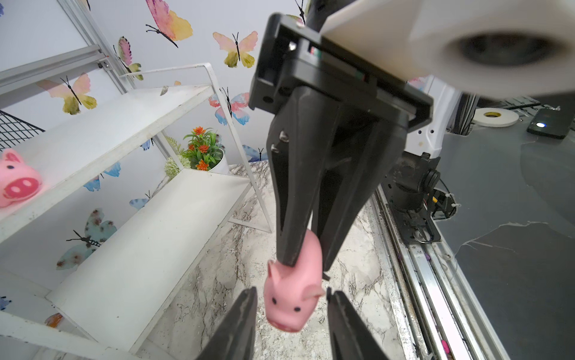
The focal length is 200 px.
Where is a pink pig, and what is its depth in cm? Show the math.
Location: (292, 286)
Endpoints: (264, 283), (321, 279)
Size in pixels = √((321 - 264)² + (283 - 279)²) = 57 px
Actual size ≈ 2.5 cm
Distance = focal length × actual size / size in pixels = 200 × 2.5 / 57 = 8.8 cm
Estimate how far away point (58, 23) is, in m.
0.484
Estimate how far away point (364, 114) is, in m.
0.084
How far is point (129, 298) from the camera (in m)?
0.269
